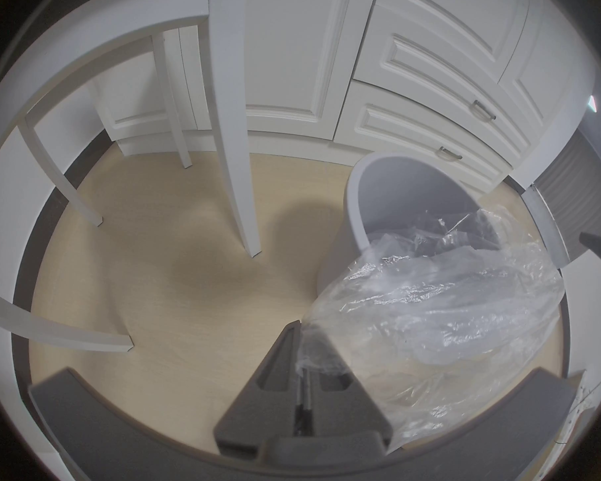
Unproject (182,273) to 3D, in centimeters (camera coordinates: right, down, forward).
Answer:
(-24.1, 6.9, 30.6)

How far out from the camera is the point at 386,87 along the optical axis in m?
0.288

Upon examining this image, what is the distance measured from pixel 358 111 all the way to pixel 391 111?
90mm

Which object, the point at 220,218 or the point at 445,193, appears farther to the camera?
the point at 220,218

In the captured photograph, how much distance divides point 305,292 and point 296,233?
13.2cm

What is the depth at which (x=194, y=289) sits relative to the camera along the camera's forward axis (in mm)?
296

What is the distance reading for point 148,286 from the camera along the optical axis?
27.9 centimetres

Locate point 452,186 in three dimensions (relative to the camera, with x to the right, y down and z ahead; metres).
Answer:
(0.213, -0.074, 0.184)

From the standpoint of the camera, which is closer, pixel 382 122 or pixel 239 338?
pixel 239 338

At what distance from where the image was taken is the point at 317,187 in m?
0.463

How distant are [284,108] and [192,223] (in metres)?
0.363

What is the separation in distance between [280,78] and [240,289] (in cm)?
46.9

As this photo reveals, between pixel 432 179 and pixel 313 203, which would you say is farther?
pixel 313 203

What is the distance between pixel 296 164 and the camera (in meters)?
0.498

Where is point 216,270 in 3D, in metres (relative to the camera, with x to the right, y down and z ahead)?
(-0.168, 0.061, 0.321)

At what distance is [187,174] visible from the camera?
0.429 meters

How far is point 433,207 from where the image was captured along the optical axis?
217 millimetres

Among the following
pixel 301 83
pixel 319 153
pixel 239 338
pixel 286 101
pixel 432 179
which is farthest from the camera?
pixel 319 153

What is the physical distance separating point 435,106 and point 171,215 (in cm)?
73.4

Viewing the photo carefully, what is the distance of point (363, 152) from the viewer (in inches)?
18.70

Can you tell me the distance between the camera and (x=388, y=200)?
8.82 inches

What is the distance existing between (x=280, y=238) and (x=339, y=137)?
0.330m

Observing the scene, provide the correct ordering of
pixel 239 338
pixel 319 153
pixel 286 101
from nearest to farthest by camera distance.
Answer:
pixel 239 338 → pixel 286 101 → pixel 319 153
